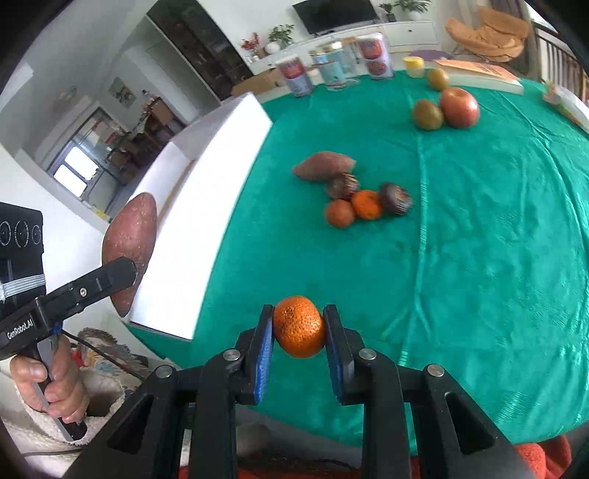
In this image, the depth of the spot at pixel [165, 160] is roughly 52.8 cm.
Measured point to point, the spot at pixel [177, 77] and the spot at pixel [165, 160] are 437.7 cm apart.
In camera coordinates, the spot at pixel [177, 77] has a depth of 289.8 cm.
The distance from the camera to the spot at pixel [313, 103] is 43.9 cm.
